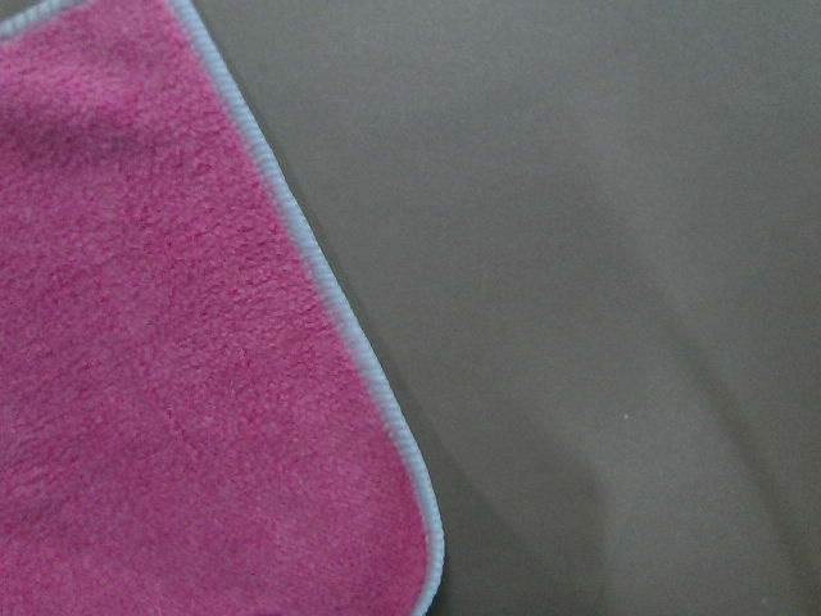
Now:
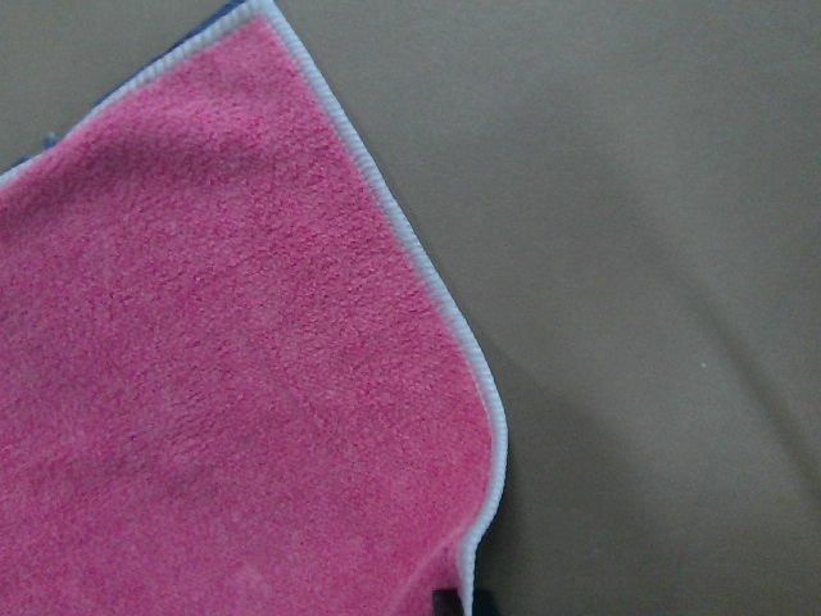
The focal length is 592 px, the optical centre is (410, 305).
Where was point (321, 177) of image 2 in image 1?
[209, 167]
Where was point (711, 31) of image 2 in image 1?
[652, 38]
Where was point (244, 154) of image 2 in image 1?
[118, 134]
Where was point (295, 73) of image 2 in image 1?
[185, 44]
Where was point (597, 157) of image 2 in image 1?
[523, 167]
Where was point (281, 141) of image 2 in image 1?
[164, 122]
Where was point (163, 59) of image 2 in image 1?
[25, 14]
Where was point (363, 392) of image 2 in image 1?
[246, 420]
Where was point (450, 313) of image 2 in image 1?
[352, 334]
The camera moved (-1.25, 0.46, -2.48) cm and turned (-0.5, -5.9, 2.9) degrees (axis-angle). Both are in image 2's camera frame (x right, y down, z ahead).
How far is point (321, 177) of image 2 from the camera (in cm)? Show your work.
Same point in image 1: (209, 167)
Lens distortion: small
With the camera's turn undone = (209, 167) rotated by (0.5, 5.9, -2.9) degrees = (268, 174)
Parallax in x = 268 - 321 = -53 px
Pixels from centre = 268 - 410 = -142 px
Depth = (focal length · move right - pixels from centre · move ahead) / parallax = (592 · (-1.25) - (-142) · (-2.48)) / (-53) = (-740 - 352.16) / (-53) = -1092.16 / (-53) = 20.6 cm
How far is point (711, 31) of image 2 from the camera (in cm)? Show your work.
Same point in image 1: (652, 38)
Lens distortion: small
With the camera's turn undone = (652, 38) rotated by (0.5, 5.9, -2.9) degrees = (713, 4)
Parallax in y = 4 - 31 = -27 px
Pixels from centre = 4 - 305 = -301 px
Depth = (focal length · move down - pixels from centre · move ahead) / parallax = (592 · 0.46 - (-301) · (-2.48)) / (-27) = (272.32 - 746.48) / (-27) = -474.16 / (-27) = 17.6 cm
